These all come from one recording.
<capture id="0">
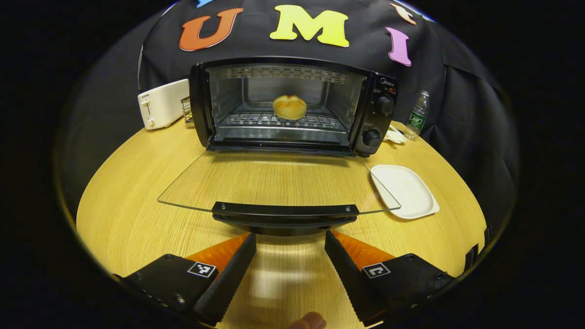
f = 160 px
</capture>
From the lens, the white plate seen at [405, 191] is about 20.7 cm away.
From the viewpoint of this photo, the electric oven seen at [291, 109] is 26.2 cm away.
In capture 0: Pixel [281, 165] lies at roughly 25.5 cm from the camera.
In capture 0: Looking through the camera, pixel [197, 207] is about 16.8 cm away.
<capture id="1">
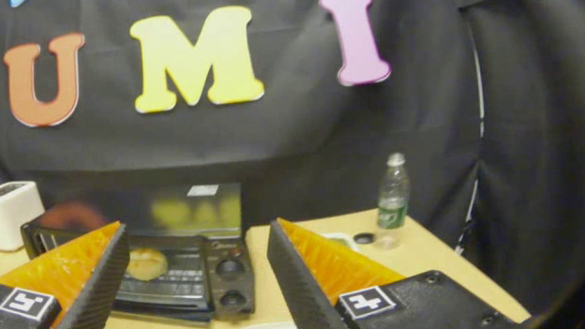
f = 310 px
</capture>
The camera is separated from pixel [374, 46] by 78.1 cm.
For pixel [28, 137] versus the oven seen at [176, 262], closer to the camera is the oven seen at [176, 262].
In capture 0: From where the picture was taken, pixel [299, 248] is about 14.3 cm away.
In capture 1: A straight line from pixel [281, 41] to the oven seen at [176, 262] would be 65.6 cm long.
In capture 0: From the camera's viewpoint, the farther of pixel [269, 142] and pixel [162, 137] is pixel [162, 137].
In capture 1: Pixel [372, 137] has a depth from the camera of 84.1 cm.
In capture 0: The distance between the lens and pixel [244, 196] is 19.6 cm.
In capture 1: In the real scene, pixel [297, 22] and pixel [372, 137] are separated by 41.6 cm, point to point.
